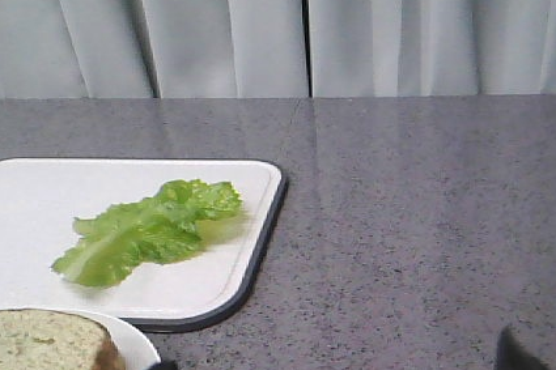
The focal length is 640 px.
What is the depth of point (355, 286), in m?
0.460
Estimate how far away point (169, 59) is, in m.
0.783
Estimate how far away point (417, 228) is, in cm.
52.3
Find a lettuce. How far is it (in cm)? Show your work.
Pixel: (152, 229)
Endpoints: (53, 269), (238, 196)
Span in the image = √((238 − 53)² + (269 − 196)²) = 199 px
Actual span ≈ 14.9 cm
Distance = focal length × actual span / span in the image = 640 × 14.9 / 199 = 47.9 cm
